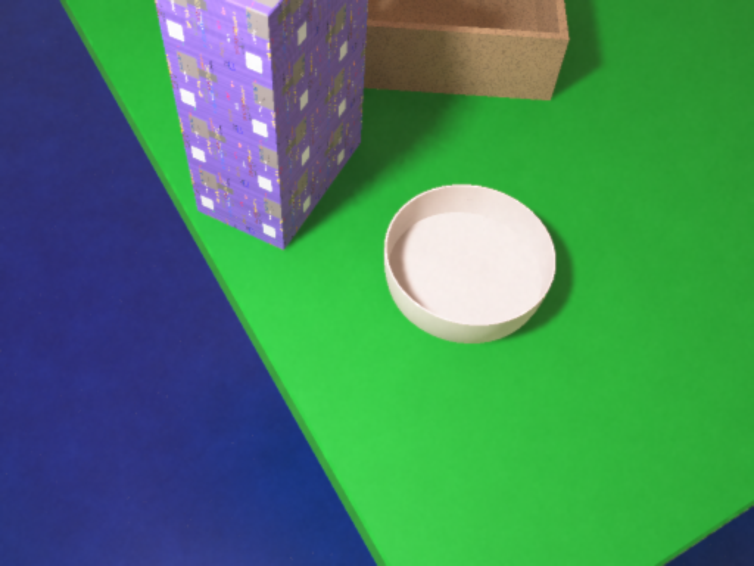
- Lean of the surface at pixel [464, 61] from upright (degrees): 0°
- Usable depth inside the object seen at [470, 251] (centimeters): 2.7 centimetres
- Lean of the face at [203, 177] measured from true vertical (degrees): 0°
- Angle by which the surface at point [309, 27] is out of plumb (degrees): 0°
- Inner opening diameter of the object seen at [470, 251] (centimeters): 11.5 centimetres
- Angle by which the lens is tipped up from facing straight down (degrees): 33°
